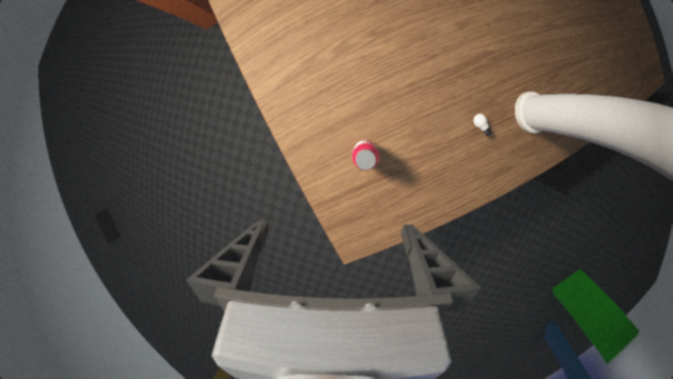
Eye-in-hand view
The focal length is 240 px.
For this photo, is the bulb near <482, 124> or point <178, 248> closer to the camera? -> It's the bulb near <482, 124>.
Between point <178, 248> and the bulb near <482, 124>, what's the distance? (in feet) -> It comes to 7.3 ft.
How far off is point <130, 53> from whoever took this picture? (in feet) -> The camera is 4.2 ft from point <130, 53>.
Estimate depth: the bottle near <365, 155>. (in feet) -> About 1.2 ft.
